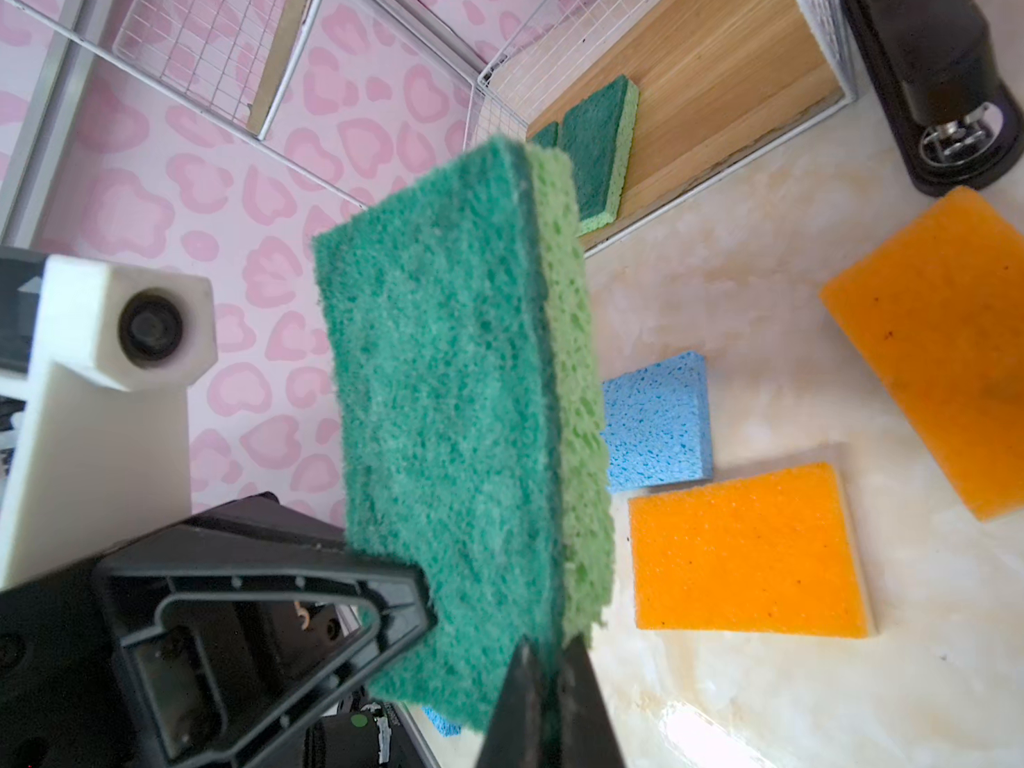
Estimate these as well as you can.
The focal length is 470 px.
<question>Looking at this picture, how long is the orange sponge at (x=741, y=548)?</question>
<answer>roughly 11.3 cm</answer>
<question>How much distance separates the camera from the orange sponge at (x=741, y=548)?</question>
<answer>roughly 23.3 cm</answer>
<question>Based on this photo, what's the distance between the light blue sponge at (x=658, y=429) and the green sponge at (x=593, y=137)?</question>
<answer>roughly 23.5 cm</answer>
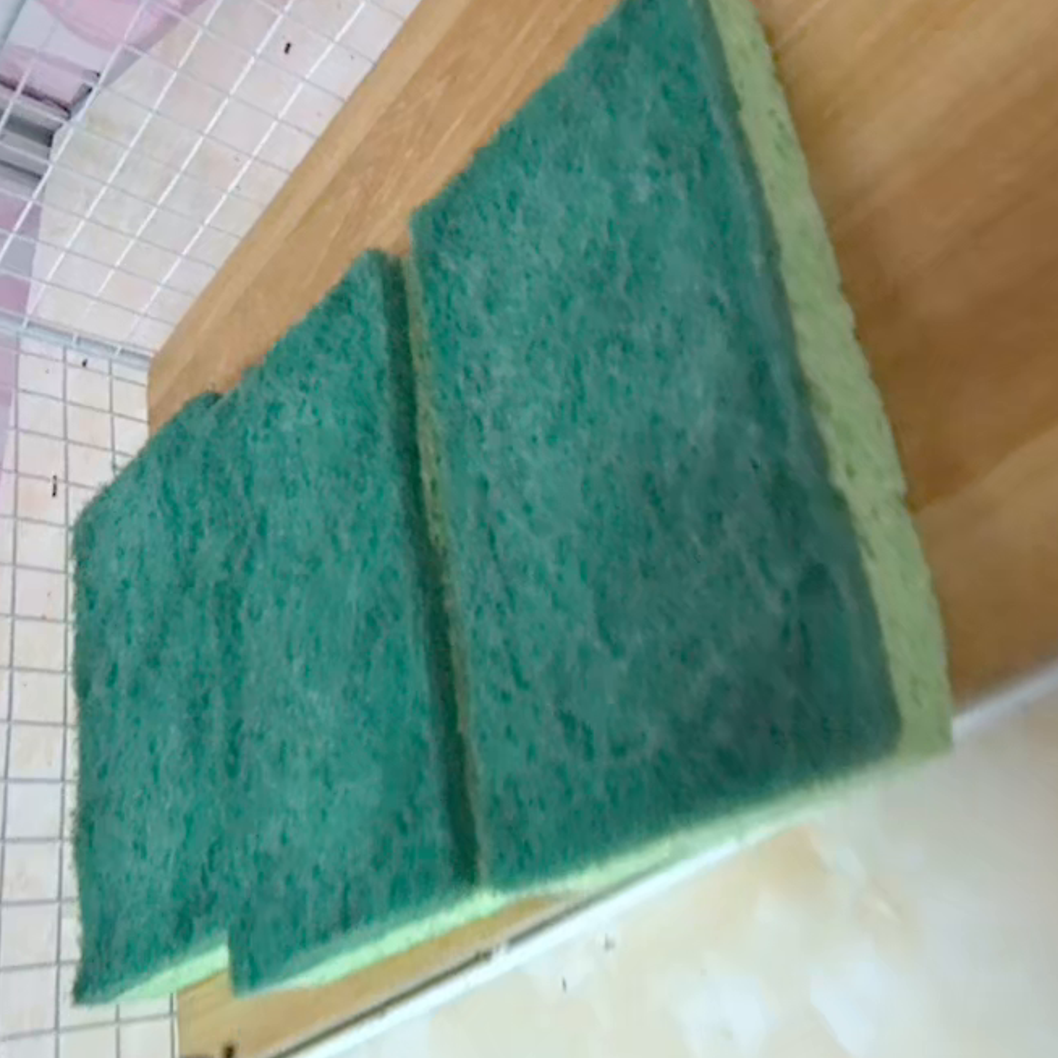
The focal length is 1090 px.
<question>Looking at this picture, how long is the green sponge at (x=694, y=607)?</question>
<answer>roughly 11.5 cm</answer>
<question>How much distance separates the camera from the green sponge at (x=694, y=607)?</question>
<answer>roughly 14.0 cm</answer>
